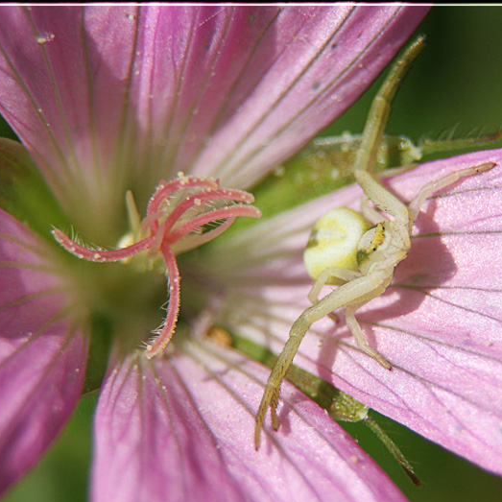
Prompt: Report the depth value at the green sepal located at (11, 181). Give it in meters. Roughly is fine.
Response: 0.04 m.

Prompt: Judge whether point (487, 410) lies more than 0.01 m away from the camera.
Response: Yes.

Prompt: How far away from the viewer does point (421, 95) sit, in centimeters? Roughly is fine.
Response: 5 cm.

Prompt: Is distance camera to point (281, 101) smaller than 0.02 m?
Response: No.

